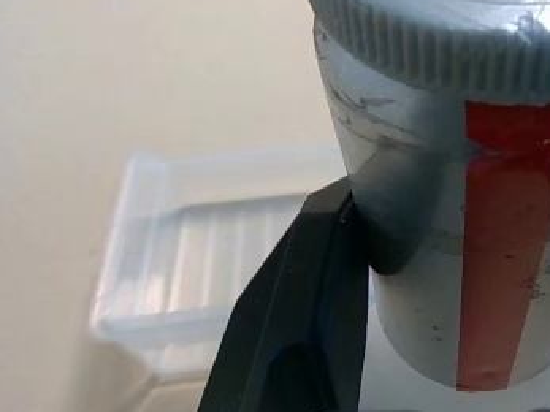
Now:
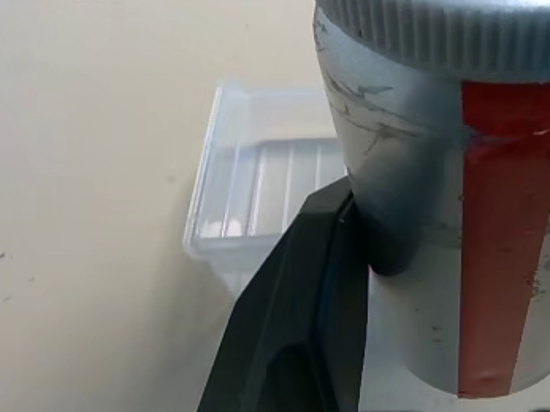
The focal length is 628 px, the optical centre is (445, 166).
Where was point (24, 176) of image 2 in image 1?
out of view
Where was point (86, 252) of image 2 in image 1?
out of view
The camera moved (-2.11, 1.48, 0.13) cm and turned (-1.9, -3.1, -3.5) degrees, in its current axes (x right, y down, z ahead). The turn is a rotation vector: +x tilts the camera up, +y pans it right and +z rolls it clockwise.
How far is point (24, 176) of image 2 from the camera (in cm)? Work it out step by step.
Match in image 1: out of view, so can't triangulate
Depth: about 28.3 cm
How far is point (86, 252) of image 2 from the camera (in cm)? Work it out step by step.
Match in image 1: out of view, so can't triangulate
Depth: about 26.1 cm
